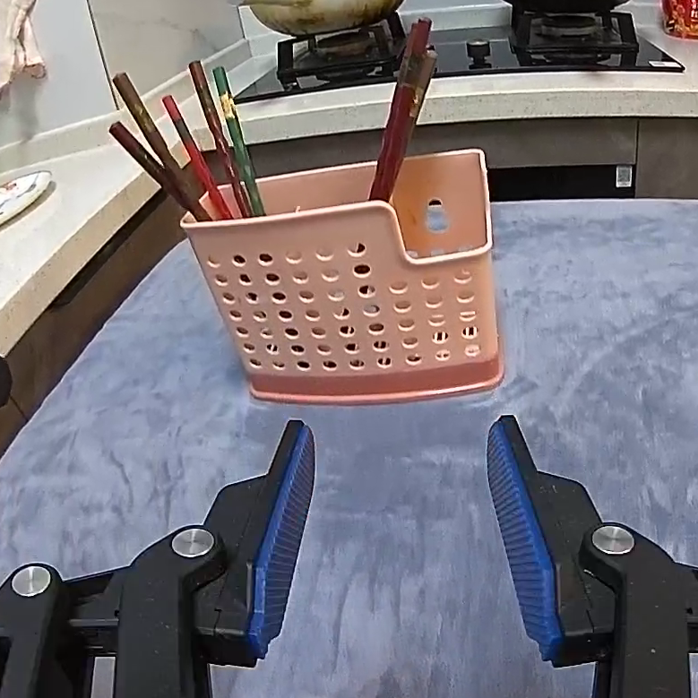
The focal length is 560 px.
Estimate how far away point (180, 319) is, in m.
0.501
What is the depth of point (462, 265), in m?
0.314
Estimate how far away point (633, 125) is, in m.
0.724
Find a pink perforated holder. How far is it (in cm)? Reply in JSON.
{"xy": [344, 297], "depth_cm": 33.0}
